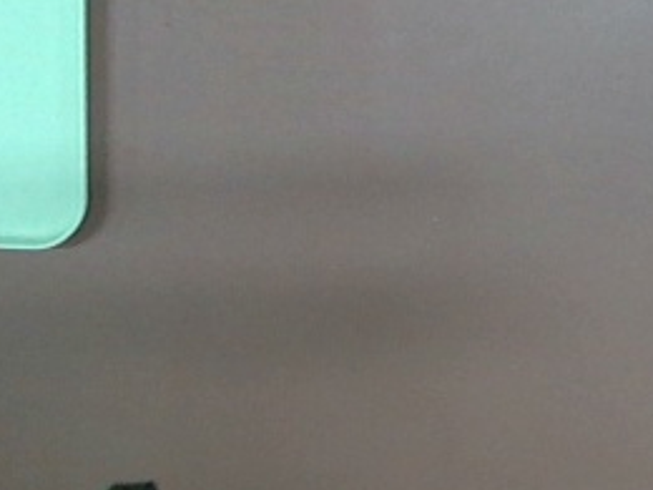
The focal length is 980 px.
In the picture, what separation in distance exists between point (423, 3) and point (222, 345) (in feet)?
0.870

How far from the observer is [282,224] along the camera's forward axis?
0.661 metres

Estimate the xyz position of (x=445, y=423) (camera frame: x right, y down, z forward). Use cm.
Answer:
(8.2, 12.0, 66.9)

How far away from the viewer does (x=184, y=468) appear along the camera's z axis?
71.2 cm

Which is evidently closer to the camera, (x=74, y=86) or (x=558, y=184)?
(x=558, y=184)

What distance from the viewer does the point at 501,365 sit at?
0.653m

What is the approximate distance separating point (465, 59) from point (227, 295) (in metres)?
0.224

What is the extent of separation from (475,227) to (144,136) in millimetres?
225

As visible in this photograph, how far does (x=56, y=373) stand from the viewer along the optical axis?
71.5 centimetres

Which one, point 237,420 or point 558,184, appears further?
point 237,420

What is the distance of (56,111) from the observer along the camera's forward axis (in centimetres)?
67.1

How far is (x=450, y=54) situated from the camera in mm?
615

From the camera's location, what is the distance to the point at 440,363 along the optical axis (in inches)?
26.02

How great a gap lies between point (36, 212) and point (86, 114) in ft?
0.244

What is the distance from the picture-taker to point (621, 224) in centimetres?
61.7

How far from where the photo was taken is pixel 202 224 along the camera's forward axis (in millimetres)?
672

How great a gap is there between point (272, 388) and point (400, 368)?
8.8cm

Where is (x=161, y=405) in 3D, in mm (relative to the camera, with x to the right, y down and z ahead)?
(-107, 107, 705)

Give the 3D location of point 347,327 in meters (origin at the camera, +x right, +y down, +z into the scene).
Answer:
(0.016, 0.054, 0.668)

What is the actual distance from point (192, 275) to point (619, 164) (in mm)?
292
